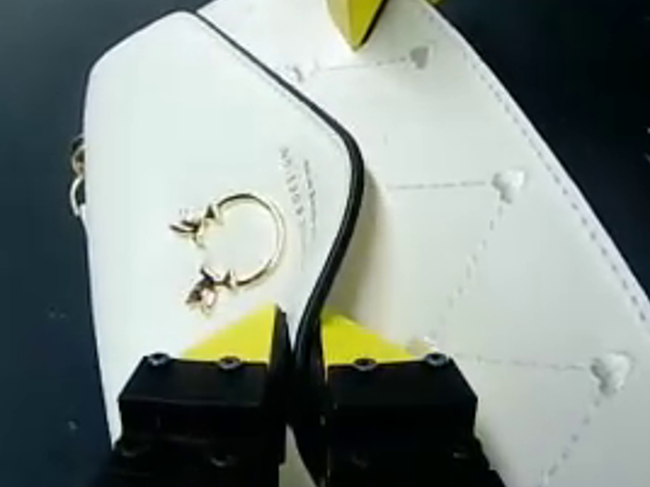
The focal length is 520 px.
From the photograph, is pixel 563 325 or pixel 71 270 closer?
pixel 563 325

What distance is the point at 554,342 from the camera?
0.391 feet

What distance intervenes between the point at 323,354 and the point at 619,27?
0.15 meters

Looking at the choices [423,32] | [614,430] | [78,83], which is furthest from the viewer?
[78,83]

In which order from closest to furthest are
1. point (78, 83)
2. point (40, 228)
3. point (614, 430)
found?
point (614, 430), point (40, 228), point (78, 83)

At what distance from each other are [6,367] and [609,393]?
236 millimetres

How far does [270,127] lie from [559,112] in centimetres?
9.4

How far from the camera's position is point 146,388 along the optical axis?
0.09m

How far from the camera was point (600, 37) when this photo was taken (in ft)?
0.51

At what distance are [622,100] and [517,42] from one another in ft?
0.15

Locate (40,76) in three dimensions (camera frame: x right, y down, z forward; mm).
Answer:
(-184, -101, 281)

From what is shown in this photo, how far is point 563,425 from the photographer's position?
0.11 m

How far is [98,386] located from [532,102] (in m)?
0.19

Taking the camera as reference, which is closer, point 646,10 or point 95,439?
point 646,10

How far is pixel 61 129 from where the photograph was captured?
0.25m

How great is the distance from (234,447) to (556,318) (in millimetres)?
84

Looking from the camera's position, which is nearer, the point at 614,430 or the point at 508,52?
the point at 614,430

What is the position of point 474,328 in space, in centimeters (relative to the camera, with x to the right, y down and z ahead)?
(3.7, 2.2, 12.5)

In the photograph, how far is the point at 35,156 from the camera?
9.82 inches

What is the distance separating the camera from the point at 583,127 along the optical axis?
148mm

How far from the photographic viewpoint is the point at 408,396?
8.7cm

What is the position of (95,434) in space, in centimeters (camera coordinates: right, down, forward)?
(-8.5, 7.7, 17.4)

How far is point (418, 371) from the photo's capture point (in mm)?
95
